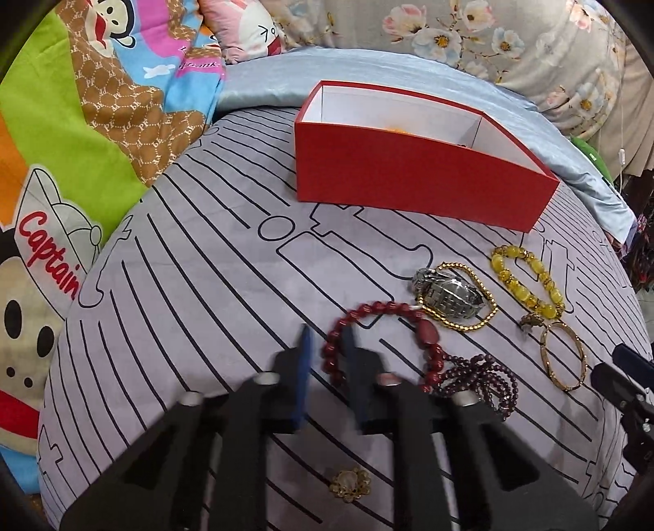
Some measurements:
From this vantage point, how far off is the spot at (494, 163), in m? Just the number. 0.141
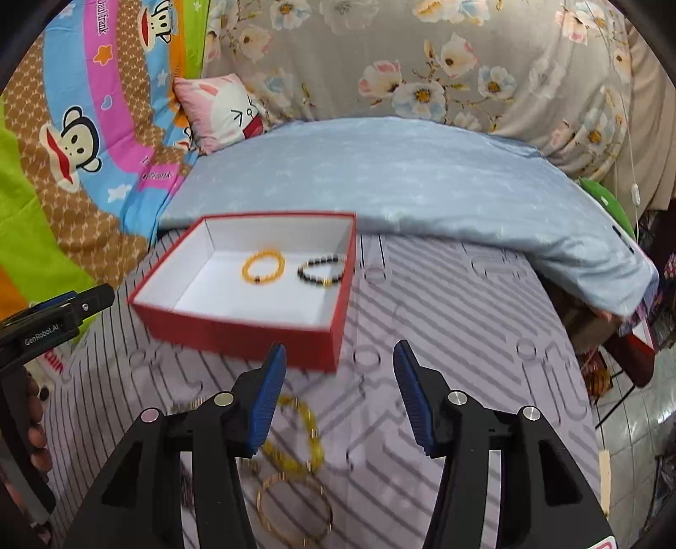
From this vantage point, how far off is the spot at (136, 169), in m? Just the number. 0.443
